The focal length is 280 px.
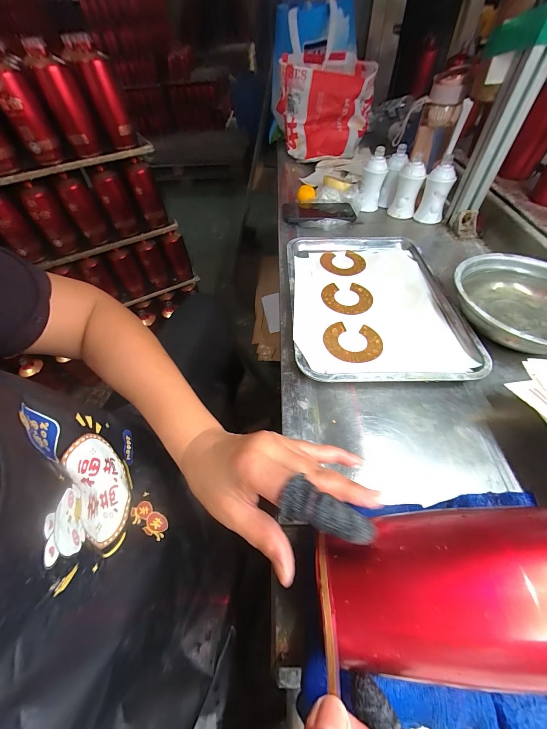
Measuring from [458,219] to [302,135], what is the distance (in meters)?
0.574

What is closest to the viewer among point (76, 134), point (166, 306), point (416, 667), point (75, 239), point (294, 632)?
point (416, 667)

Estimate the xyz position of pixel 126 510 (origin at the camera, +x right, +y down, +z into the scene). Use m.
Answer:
(-0.133, 0.132, 0.250)

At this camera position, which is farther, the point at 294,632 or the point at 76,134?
the point at 76,134

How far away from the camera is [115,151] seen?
80.3 cm

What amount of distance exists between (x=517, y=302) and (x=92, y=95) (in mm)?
1093

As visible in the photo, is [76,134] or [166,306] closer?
[76,134]

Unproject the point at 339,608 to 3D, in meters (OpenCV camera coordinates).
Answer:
(0.037, 0.137, 0.155)

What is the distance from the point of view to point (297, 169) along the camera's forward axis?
0.903 meters

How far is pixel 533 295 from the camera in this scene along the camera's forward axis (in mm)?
431

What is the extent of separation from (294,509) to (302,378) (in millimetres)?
207

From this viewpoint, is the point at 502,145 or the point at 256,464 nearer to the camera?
the point at 256,464

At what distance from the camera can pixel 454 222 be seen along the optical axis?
1.985 ft

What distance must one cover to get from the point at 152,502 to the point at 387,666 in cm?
21.7

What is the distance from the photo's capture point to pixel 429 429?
328mm

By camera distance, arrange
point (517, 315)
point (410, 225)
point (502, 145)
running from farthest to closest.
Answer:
point (410, 225) → point (502, 145) → point (517, 315)

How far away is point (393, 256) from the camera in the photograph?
0.531 m

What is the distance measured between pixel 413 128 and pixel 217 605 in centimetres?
90.2

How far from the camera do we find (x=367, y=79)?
2.416ft

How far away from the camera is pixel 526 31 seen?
16.30 inches

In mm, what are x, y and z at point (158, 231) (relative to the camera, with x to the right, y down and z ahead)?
(-405, -471, 979)

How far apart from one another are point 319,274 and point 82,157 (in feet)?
2.665

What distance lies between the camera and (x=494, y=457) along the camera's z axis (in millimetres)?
311
